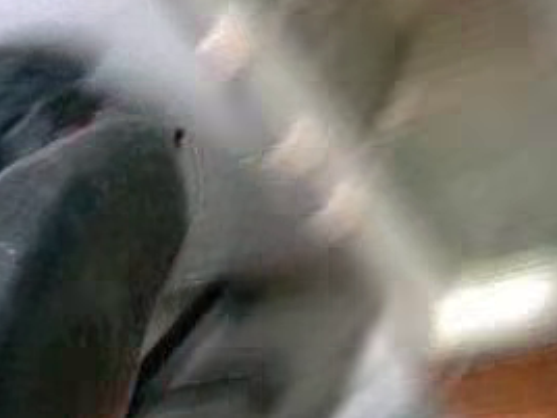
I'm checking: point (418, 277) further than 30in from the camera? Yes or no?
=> yes
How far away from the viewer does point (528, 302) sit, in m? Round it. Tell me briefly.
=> From where the picture was taken, point (528, 302) is about 0.91m away.
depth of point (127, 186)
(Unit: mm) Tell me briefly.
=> Measured from the camera, point (127, 186) is 86mm away.
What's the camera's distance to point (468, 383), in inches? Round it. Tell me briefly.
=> Point (468, 383) appears at a camera distance of 39in.
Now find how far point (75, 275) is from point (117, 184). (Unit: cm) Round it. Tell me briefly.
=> The actual distance between point (117, 184) and point (75, 275) is close to 1cm.
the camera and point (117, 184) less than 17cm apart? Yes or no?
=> yes
